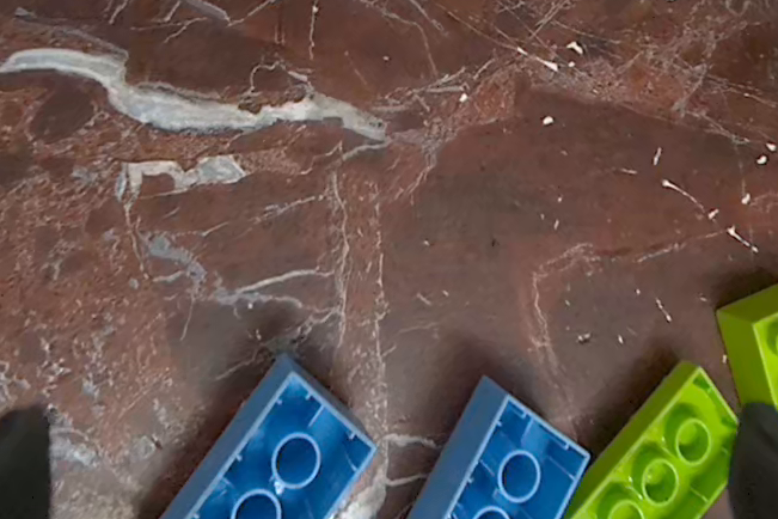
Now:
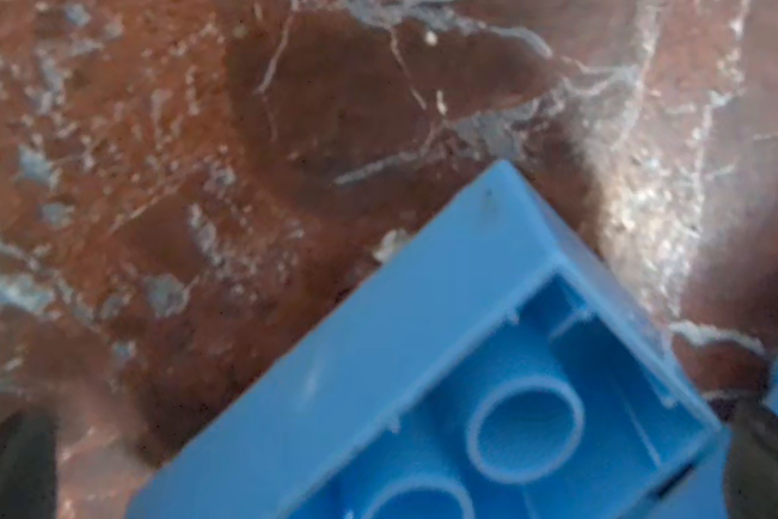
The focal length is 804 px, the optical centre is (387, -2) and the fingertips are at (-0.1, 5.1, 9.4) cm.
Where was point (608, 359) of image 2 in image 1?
[331, 427]
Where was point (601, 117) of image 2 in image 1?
[329, 331]
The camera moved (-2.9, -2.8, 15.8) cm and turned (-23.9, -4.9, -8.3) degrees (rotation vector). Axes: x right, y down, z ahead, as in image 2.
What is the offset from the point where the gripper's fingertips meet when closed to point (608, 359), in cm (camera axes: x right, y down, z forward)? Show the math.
Match in image 1: (331, 427)
Lens distortion: small, but non-square pixels can throw off triangulation
Depth by eye ≈ 9.4 cm
Right of the camera ≈ 2.6 cm
Down from the camera ≈ 4.0 cm
Offset = (right, down, depth) - fingertips = (2.6, 4.0, 9.4) - (-0.1, 5.1, 9.4) = (2.7, -1.1, 0.0) cm
Would closing now pinch that exact spot? maybe
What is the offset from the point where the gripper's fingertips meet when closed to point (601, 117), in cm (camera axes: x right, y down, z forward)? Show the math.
Match in image 1: (329, 331)
Lens distortion: small
Corrected for the turn = (329, 331) rotated by (23.9, 4.9, 8.3) degrees = (380, -27)
Shift in x = 380 - 601 = -221 px
Pixels from centre = 380 - 387 = -7 px
Depth = (focal length × move right - pixels from centre × move ahead) / shift = (804 × (-2.9) - (-7) × 15.8) / (-221) = (-2331.6 - (-110.6)) / (-221) = -2221 / (-221) = 10.0 cm
Right of the camera = (x - centre x) × depth / focal length = (601 - 387) × 10.0 / 804 = 2.7 cm
Down from the camera = (y - centre y) × depth / focal length = (117 - (-2)) × 10.0 / 804 = 1.5 cm
Offset = (right, down, depth) - fingertips = (2.7, 1.5, 10.0) - (-0.1, 5.1, 9.4) = (2.8, -3.6, 0.6) cm
Would closing now pinch that exact spot? no
